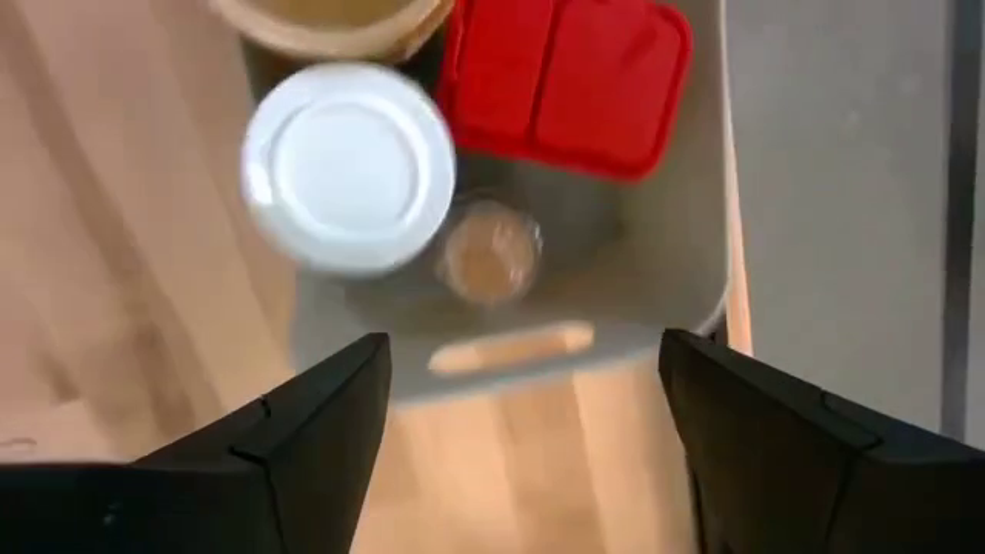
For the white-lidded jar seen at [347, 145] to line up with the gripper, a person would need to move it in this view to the right.
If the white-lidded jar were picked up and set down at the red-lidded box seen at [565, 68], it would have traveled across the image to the right.
